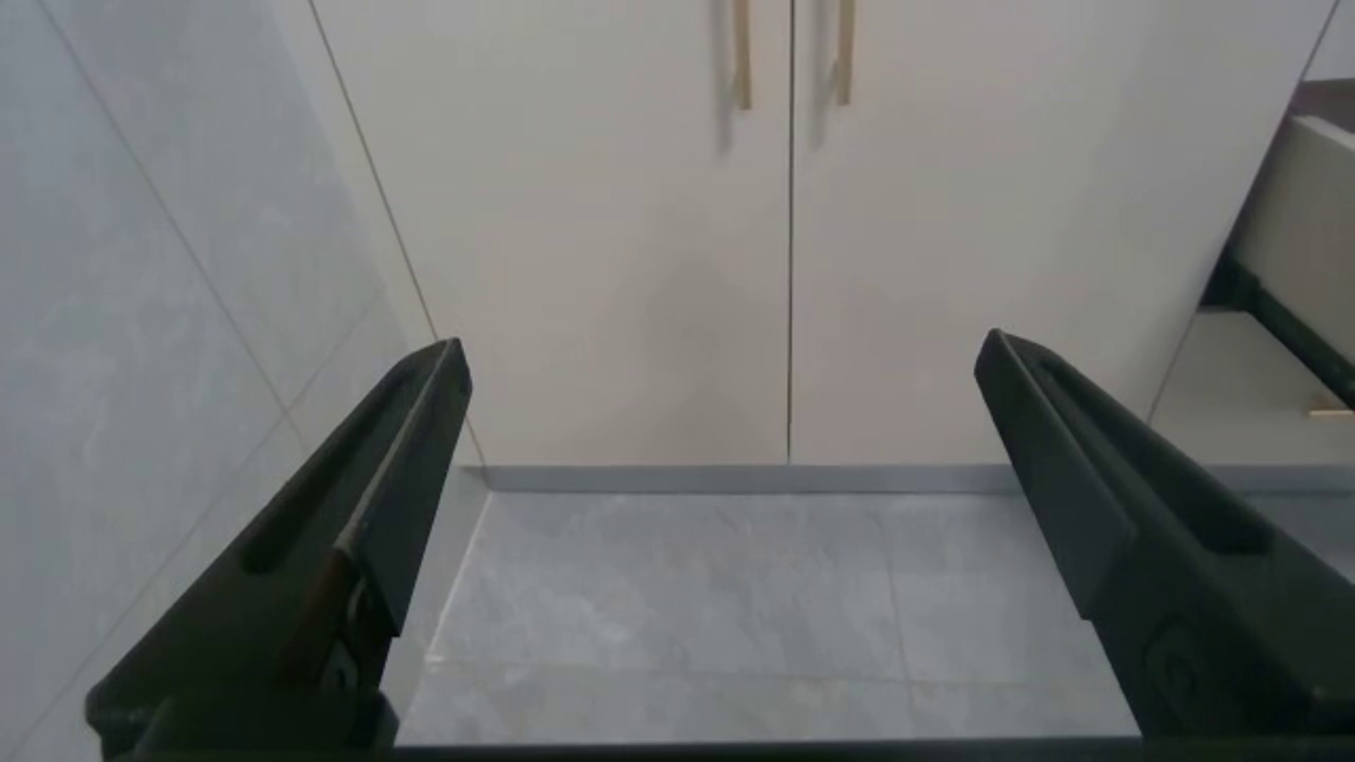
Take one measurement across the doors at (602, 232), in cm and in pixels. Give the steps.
Real size ≈ 40.5 cm
Opposite edges: (399, 232), (788, 232)
Apparent size = 788 − 399 = 389 px
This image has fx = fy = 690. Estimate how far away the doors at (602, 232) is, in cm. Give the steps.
Depth = focal length × real size ÷ apparent size = 690 × 40.5 ÷ 389 = 71.8 cm
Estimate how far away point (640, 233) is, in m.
0.708
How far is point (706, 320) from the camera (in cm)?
77.3
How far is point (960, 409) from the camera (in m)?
0.836
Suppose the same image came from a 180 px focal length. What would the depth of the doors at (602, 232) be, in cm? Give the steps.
Depth = focal length × real size ÷ apparent size = 180 × 40.5 ÷ 389 = 18.7 cm
